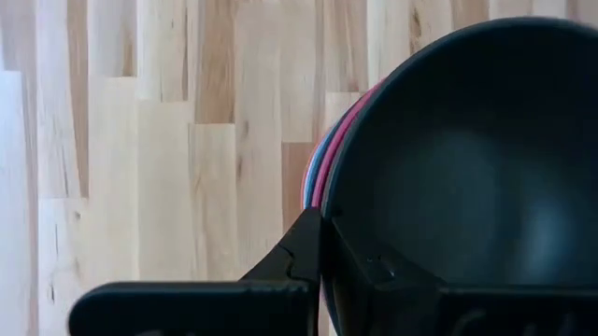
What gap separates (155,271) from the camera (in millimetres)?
284

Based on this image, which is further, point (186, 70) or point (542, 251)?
point (186, 70)

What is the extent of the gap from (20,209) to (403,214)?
1.087 feet

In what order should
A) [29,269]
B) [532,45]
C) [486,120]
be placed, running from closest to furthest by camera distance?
[532,45], [486,120], [29,269]

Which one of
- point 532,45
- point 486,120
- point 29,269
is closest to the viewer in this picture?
point 532,45

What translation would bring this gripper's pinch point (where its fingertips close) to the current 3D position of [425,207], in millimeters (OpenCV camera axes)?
(49, -2, 33)

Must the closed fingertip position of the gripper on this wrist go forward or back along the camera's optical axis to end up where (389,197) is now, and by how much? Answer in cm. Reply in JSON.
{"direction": "forward", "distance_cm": 3.0}

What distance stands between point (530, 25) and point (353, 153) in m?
0.077

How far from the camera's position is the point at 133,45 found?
285 millimetres

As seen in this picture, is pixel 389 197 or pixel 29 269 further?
pixel 29 269

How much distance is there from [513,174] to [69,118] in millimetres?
348

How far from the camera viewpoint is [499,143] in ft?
0.467

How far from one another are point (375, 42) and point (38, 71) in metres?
0.321

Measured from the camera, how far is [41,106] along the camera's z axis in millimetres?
276

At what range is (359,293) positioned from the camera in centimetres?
6.3

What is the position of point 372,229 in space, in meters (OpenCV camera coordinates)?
(0.032, 0.026, 0.136)

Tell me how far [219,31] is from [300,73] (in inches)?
3.48

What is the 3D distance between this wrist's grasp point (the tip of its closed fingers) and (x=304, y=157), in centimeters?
19.3

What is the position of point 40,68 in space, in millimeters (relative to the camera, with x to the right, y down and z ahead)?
(-240, -94, 276)

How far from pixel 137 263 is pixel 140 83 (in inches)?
6.70

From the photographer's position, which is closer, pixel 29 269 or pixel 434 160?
pixel 434 160

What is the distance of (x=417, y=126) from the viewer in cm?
13.5

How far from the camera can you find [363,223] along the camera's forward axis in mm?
134

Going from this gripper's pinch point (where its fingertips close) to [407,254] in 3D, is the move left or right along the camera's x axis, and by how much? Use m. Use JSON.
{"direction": "right", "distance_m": 0.040}

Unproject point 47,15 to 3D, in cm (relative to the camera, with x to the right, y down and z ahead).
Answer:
(-23.5, -14.4, 27.7)

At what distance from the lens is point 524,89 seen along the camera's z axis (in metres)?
0.129

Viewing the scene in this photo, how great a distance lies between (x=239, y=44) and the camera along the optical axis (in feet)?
0.966
